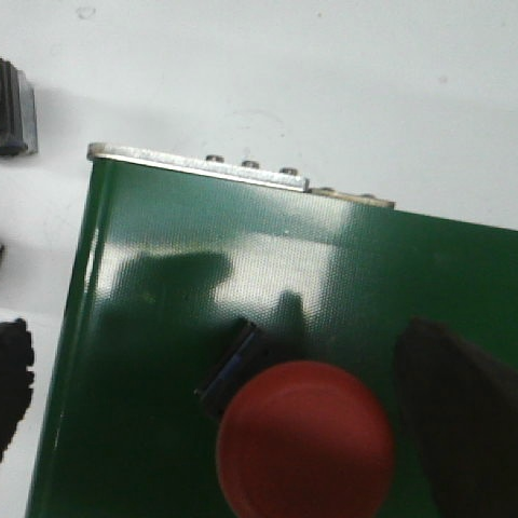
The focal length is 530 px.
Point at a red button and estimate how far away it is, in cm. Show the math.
Location: (305, 448)
Endpoints: (218, 439), (392, 439)
Size in the image = 392 - 218 = 174 px
Actual size ≈ 3.9 cm
Distance from the camera = focal length × actual size / size in the image = 530 × 3.9 / 174 = 11.9 cm
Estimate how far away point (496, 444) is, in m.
0.082
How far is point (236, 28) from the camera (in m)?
0.268
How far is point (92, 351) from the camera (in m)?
0.183
